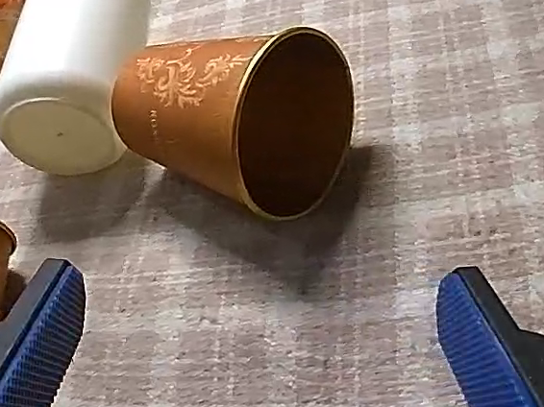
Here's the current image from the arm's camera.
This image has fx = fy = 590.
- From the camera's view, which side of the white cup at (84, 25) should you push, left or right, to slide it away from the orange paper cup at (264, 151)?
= right
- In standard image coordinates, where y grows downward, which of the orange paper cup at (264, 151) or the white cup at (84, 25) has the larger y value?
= the orange paper cup
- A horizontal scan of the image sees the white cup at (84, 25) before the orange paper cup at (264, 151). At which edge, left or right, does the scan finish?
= right
